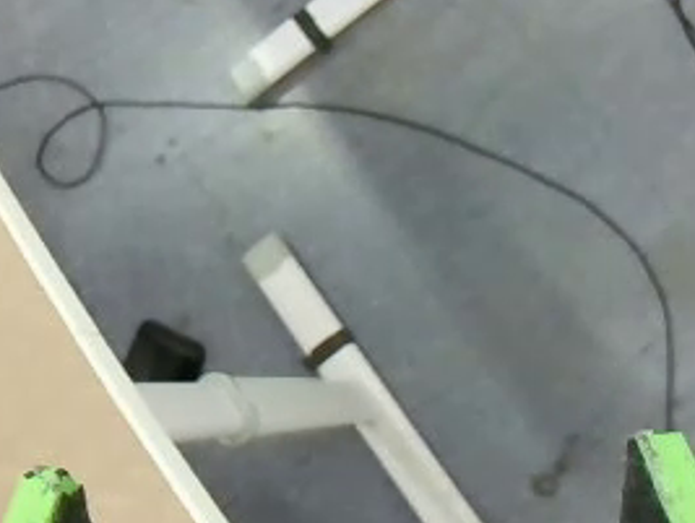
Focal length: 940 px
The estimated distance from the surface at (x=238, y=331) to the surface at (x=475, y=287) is 12.8 inches.
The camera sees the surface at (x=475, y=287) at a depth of 46.6 inches.
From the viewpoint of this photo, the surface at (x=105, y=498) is 12.9 inches away.
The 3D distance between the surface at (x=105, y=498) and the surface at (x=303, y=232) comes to 37.0 inches.
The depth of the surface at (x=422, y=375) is 46.8 inches.
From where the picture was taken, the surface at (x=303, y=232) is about 49.6 inches away.
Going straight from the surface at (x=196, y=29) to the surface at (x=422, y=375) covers 23.6 inches.
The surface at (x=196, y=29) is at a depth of 53.1 inches.
